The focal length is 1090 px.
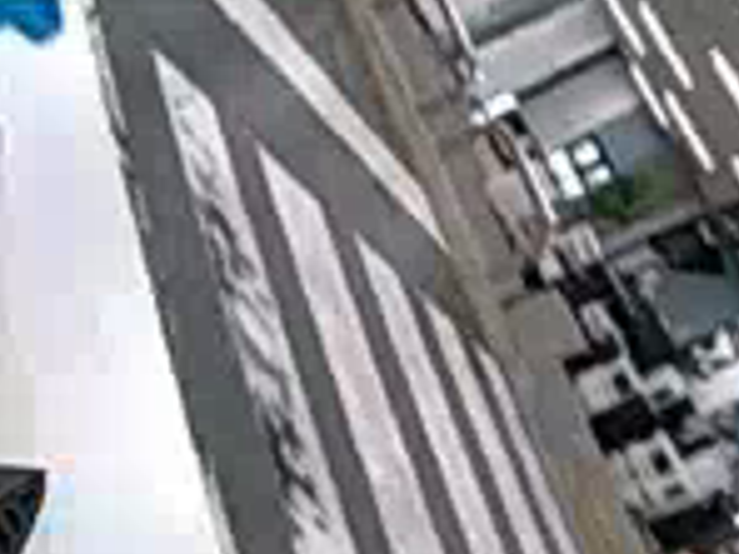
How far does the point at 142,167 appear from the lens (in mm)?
2946

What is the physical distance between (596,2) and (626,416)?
142.90 inches

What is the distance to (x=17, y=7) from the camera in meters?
0.540

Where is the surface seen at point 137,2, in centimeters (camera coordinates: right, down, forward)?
(-77.0, -91.9, 358.7)

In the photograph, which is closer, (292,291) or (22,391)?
(22,391)

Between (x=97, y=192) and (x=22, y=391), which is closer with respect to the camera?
(x=22, y=391)

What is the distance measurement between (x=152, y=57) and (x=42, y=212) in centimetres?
295.2

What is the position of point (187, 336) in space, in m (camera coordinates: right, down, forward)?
(-0.444, 0.141, 2.728)

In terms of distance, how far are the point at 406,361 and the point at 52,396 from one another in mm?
4177

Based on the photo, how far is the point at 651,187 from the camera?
840.3 cm

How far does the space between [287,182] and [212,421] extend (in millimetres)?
1727

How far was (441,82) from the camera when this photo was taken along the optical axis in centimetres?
817.7

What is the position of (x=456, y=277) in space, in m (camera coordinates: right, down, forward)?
(0.575, -0.011, 7.080)

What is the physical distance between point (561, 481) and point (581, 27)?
11.321 ft

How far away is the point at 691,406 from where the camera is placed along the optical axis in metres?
9.772

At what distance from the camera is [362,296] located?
14.983 feet

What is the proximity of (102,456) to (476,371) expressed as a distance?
18.341 ft

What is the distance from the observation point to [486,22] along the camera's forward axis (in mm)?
8183

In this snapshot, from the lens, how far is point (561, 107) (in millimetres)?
8363

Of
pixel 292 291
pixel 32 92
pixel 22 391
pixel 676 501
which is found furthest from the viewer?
pixel 676 501

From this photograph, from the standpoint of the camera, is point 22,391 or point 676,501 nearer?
point 22,391

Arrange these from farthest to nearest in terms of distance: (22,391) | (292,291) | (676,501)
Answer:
(676,501) > (292,291) > (22,391)

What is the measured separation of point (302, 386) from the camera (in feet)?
10.892
